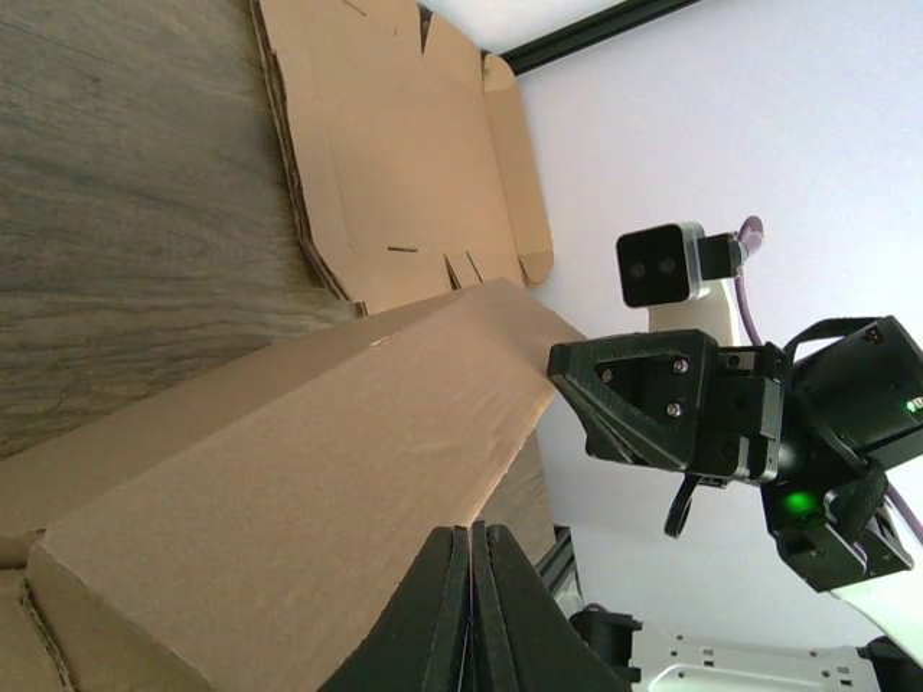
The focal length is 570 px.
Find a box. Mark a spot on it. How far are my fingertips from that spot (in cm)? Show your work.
Where the fingertips would meet: at (470, 556), depth ≈ 9.5 cm
Box: at (264, 500), depth ≈ 12.3 cm
Forward = object depth - fingertip depth = 12.3 - 9.5 = 2.8 cm
Right of the fingertips ≈ -4.5 cm
Down from the fingertips ≈ -0.2 cm
Total distance = sqrt(forward^2 + right^2 + down^2) = sqrt(2.8^2 + (-4.5)^2 + (-0.2)^2) = 5.3 cm
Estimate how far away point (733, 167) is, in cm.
78.0
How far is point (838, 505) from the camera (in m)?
0.316
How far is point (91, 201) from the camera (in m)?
0.303
